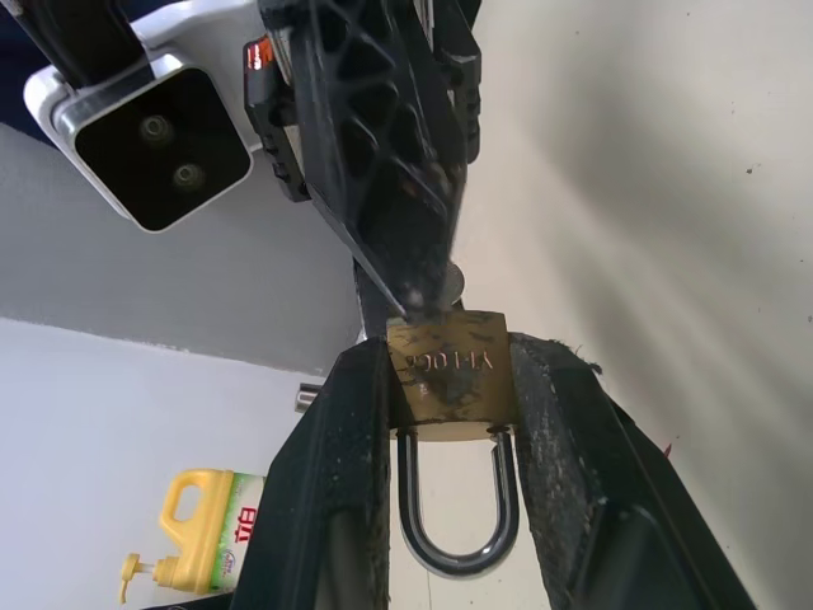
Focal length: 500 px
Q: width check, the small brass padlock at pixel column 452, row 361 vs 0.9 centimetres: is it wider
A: yes
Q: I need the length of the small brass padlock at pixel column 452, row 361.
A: 4.6 centimetres
